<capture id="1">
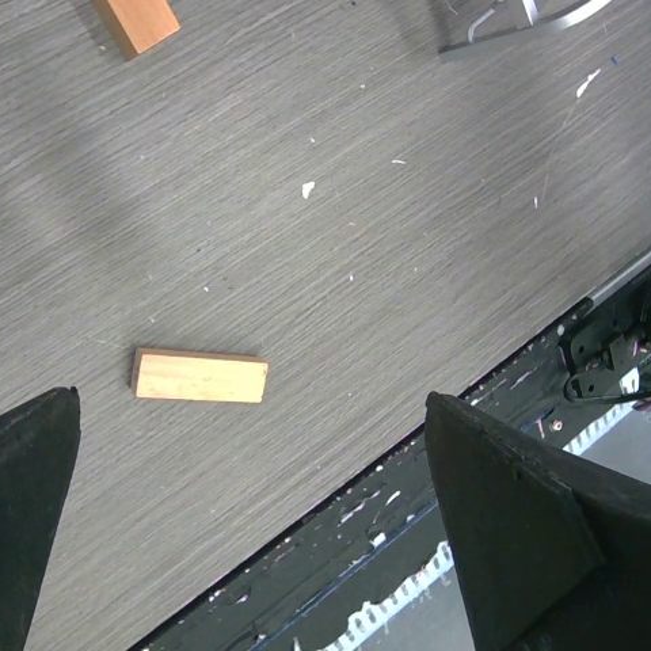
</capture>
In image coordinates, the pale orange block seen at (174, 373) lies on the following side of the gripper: left.
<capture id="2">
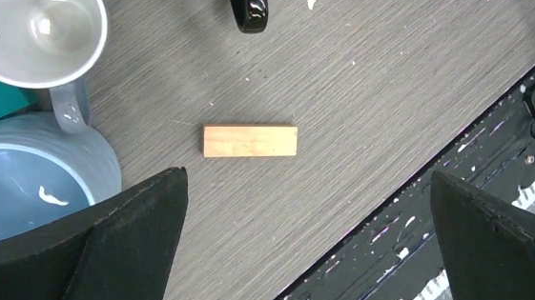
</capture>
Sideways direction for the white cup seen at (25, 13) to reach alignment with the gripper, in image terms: right.
